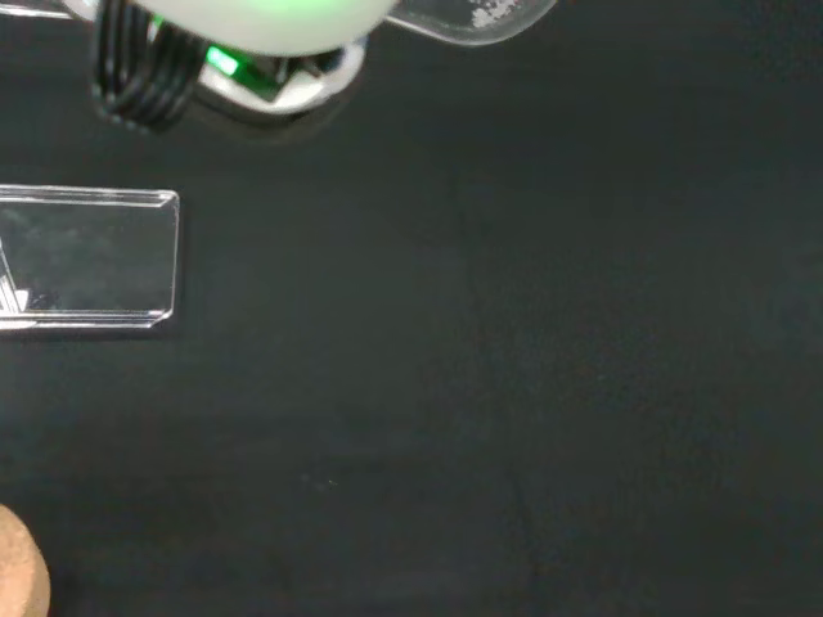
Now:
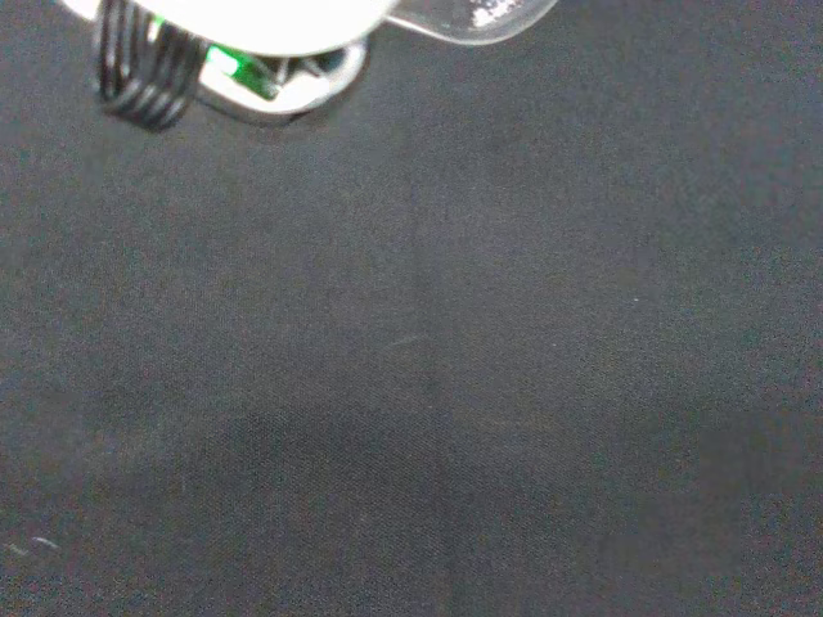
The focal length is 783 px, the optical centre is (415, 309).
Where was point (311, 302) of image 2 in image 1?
[442, 374]
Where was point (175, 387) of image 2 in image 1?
[382, 413]
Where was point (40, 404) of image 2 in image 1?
[322, 420]
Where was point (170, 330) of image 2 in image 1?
[376, 387]
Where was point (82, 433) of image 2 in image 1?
[343, 433]
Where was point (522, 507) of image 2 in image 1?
[557, 470]
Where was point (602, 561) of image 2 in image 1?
[599, 495]
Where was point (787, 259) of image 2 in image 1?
[685, 352]
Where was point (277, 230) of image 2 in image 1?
[420, 339]
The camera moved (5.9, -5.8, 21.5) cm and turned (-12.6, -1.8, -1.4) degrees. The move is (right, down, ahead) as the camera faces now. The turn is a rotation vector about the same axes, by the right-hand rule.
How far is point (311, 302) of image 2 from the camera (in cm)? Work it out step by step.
Match in image 1: (442, 374)
Lens distortion: small
With the camera's turn undone = (442, 374) rotated by (12.6, 1.8, 1.4) degrees = (468, 202)
Shift in x = 468 - 311 = 157 px
Pixels from centre = 468 - 415 = 53 px
Depth = (focal length * move right - pixels from centre * move ahead) / shift = (783 * 5.9 - 53 * 21.5) / 157 = (4619.7 - 1139.5) / 157 = 3480.2 / 157 = 22.2 cm
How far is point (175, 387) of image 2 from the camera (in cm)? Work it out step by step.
Match in image 1: (382, 413)
Lens distortion: small
With the camera's turn undone = (382, 413) rotated by (12.6, 1.8, 1.4) degrees = (406, 239)
Shift in x = 406 - 175 = 231 px
Pixels from centre = 406 - 415 = -9 px
Depth = (focal length * move right - pixels from centre * move ahead) / shift = (783 * 5.9 - (-9) * 21.5) / 231 = (4619.7 - (-193.5)) / 231 = 4813.2 / 231 = 20.8 cm
